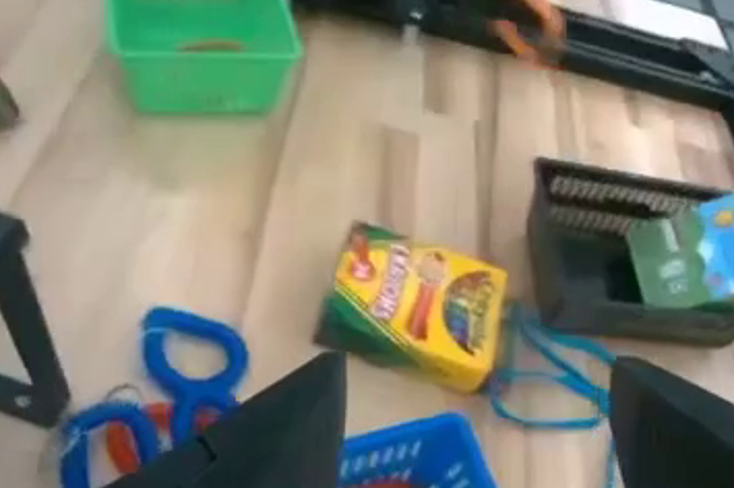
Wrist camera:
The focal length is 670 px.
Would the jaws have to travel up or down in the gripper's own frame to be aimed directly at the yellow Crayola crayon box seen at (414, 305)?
Down
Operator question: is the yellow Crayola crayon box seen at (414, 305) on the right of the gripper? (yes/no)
No
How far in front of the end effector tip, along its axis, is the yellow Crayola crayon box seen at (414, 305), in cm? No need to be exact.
24 centimetres
